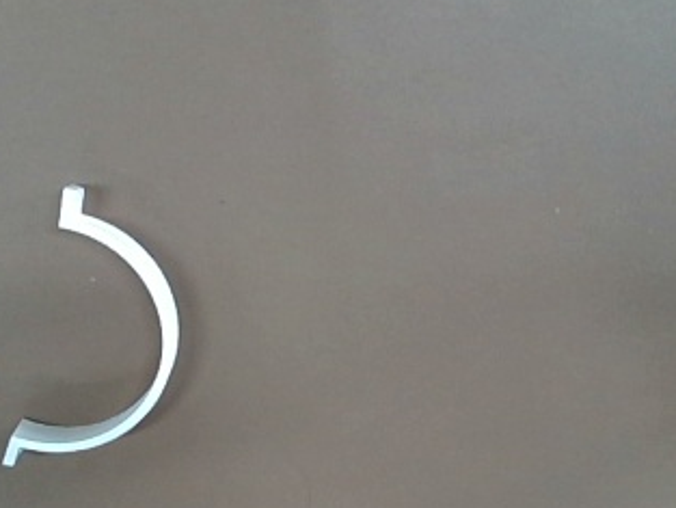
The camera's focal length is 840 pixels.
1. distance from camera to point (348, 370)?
56.7 cm, roughly.
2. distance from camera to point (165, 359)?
54.8 cm, roughly.
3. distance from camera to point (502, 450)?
58.3 cm, roughly.
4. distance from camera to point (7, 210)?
53.6 cm, roughly.
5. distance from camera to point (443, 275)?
55.8 cm, roughly.
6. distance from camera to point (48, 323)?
55.1 cm, roughly.
